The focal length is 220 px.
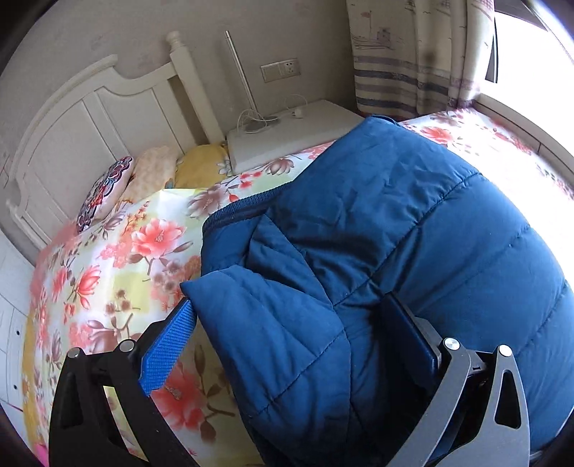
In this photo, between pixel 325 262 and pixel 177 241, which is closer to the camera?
pixel 325 262

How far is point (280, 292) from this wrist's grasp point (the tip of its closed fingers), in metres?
0.023

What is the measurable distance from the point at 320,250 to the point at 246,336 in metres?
0.064

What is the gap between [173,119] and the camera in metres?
0.751

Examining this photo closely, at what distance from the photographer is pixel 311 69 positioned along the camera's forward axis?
80.0 cm

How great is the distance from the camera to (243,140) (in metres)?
0.783

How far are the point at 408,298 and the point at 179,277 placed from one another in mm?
241

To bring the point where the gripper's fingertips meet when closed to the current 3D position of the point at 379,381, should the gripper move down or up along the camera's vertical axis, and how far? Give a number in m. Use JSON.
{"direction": "down", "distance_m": 0.034}

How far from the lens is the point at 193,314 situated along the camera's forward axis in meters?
0.104

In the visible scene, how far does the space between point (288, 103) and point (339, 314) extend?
1027mm

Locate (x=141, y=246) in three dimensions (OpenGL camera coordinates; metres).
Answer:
(-0.205, -0.013, -0.262)

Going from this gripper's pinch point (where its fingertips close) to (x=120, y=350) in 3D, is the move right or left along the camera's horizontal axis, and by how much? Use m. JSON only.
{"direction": "left", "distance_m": 0.063}

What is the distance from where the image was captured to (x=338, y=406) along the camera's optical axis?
0.078 m

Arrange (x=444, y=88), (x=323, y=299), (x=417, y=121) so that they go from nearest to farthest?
1. (x=323, y=299)
2. (x=417, y=121)
3. (x=444, y=88)

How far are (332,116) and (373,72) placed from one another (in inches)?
10.00

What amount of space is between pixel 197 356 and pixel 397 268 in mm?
187

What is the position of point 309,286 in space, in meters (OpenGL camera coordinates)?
(0.011, -0.026, -0.115)

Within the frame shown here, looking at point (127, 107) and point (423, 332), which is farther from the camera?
point (127, 107)

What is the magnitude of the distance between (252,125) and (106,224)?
2.463 feet

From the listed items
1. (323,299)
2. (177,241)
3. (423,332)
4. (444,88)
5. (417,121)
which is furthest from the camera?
(444,88)

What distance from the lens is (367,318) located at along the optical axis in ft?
0.345

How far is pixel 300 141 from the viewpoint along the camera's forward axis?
676 millimetres

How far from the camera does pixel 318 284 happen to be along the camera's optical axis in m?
0.116

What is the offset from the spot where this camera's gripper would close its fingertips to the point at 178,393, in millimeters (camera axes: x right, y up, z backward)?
(-103, -112, -22)

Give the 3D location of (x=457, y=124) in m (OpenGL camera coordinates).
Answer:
(0.375, 0.252, -0.336)

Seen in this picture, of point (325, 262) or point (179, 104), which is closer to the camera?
point (325, 262)

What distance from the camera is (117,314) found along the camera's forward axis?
0.189 meters
